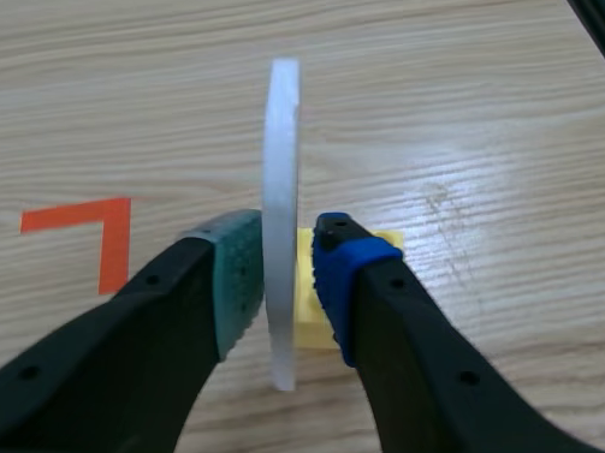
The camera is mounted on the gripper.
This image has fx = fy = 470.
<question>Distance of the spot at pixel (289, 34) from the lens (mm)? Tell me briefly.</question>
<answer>The spot at pixel (289, 34) lies at roughly 239 mm from the camera.</answer>
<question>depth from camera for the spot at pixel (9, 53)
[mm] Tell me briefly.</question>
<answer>In camera coordinates, the spot at pixel (9, 53) has a depth of 244 mm.</answer>
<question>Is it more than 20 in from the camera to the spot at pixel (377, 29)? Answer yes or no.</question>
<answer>No</answer>
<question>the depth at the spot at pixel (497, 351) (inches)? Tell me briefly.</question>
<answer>The spot at pixel (497, 351) appears at a camera distance of 6.3 in.</answer>
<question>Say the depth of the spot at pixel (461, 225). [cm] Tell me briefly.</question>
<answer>The spot at pixel (461, 225) is at a depth of 18.3 cm.</answer>
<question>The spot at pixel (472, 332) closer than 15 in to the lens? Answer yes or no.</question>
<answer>Yes</answer>
